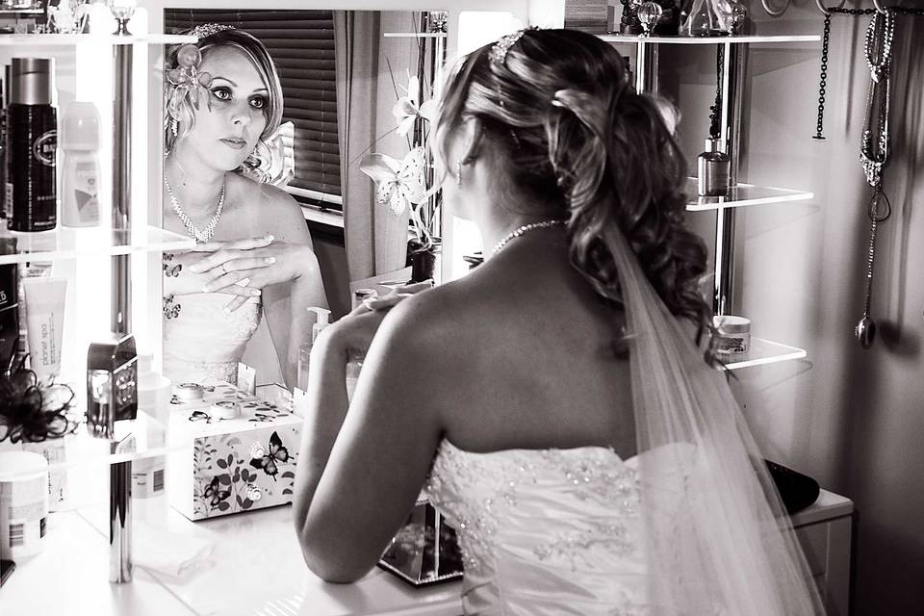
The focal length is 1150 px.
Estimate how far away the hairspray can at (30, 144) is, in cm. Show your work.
Opposite edges: (31, 57), (30, 232)
Actual size: about 22.4 cm
Apparent size = sqrt((31 - 30)^2 + (232 - 57)^2) = 175 px
Depth = focal length * actual size / apparent size = 1150 * 22.4 / 175 = 147.2 cm
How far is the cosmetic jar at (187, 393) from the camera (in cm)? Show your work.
Opposite edges: (173, 392), (204, 392)
Actual size: about 5.3 cm
Apparent size = 204 - 173 = 31 px
Depth = focal length * actual size / apparent size = 1150 * 5.3 / 31 = 196.6 cm
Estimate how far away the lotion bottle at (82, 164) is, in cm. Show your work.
Opposite edges: (80, 101), (79, 227)
Actual size: about 16.8 cm
Apparent size = sqrt((80 - 79)^2 + (227 - 101)^2) = 126 px
Depth = focal length * actual size / apparent size = 1150 * 16.8 / 126 = 153.3 cm
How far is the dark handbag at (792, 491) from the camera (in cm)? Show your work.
Opposite edges: (767, 459), (792, 515)
Actual size: about 11.7 cm
Apparent size = sqrt((792 - 767)^2 + (515 - 459)^2) = 61 px
Depth = focal length * actual size / apparent size = 1150 * 11.7 / 61 = 220.6 cm
